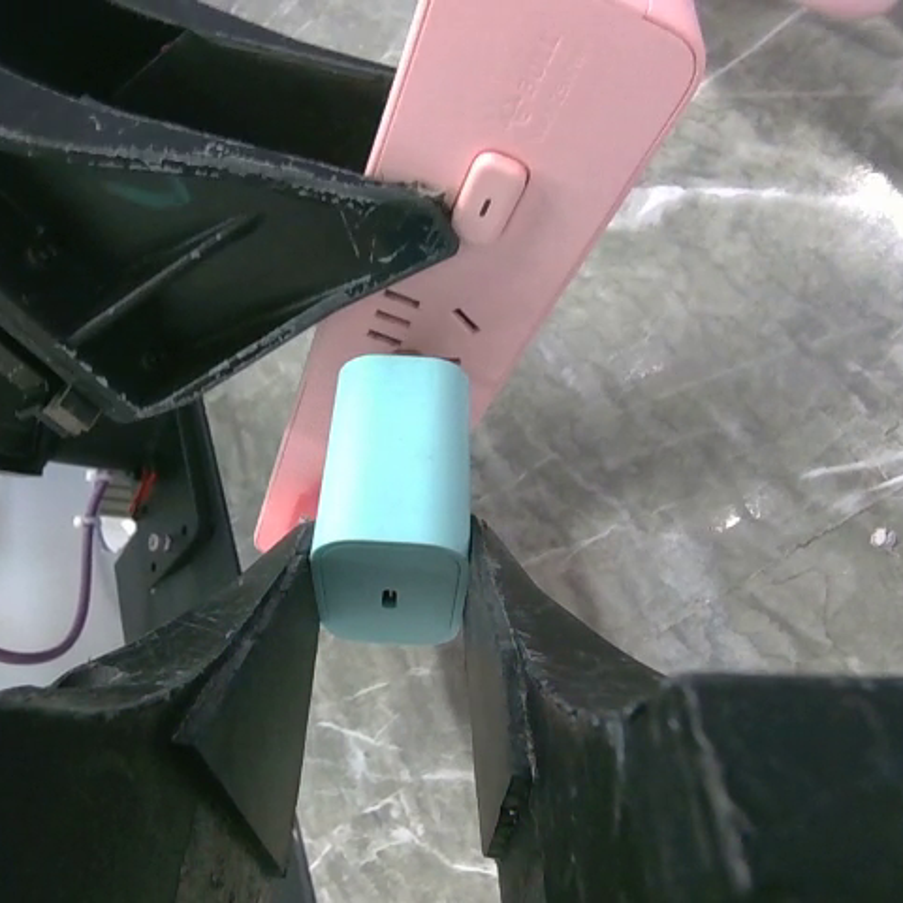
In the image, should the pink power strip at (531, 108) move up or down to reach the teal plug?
down
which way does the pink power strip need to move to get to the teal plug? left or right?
left
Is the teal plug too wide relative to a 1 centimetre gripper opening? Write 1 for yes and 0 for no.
1
